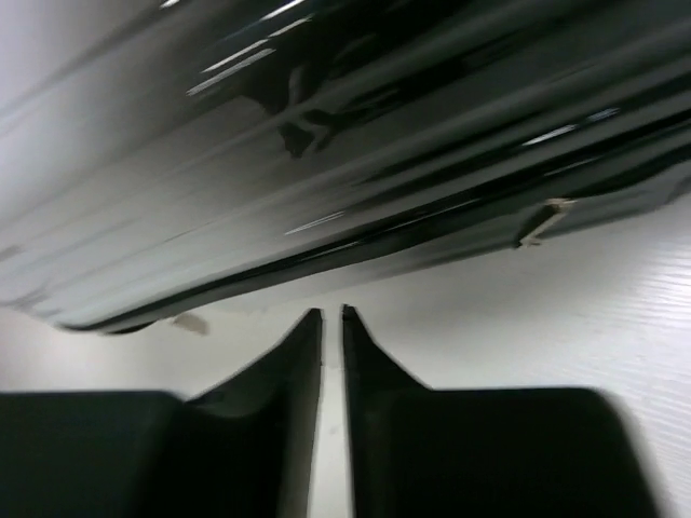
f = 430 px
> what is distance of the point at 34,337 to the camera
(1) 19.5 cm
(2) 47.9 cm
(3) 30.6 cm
(2)
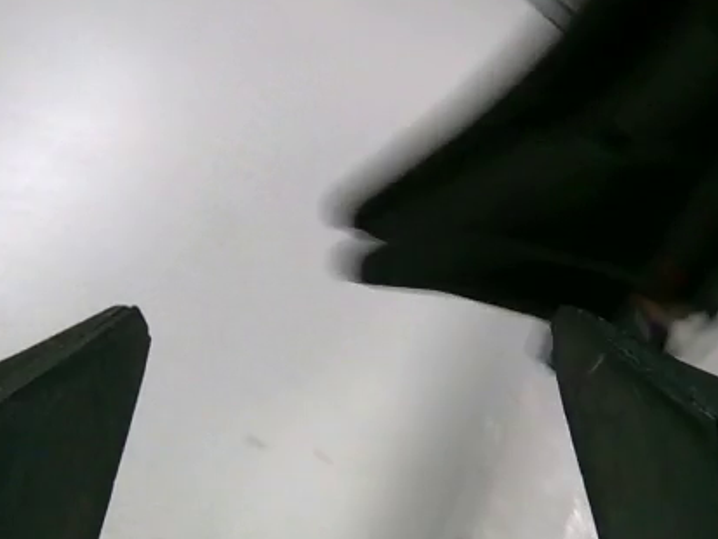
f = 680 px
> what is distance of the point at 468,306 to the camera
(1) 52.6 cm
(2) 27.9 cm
(1)
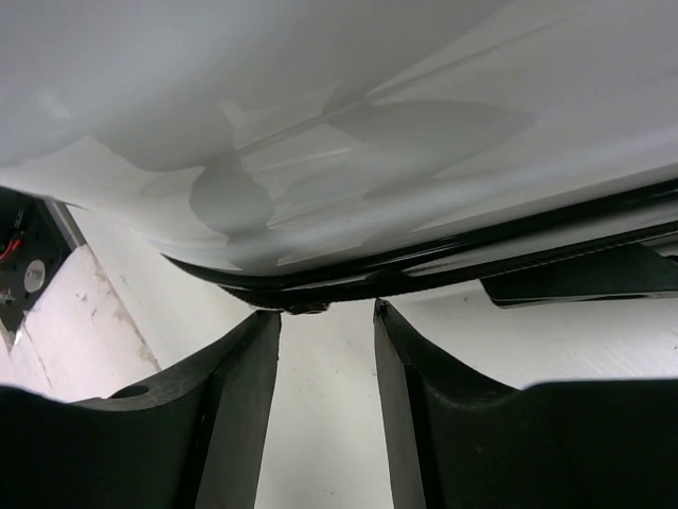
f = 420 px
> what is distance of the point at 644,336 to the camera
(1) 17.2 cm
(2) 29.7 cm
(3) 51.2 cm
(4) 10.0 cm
(1)
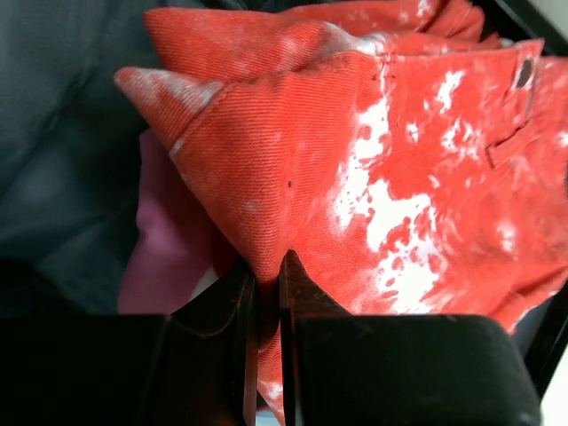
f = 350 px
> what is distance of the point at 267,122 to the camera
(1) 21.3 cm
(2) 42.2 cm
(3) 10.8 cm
(3)
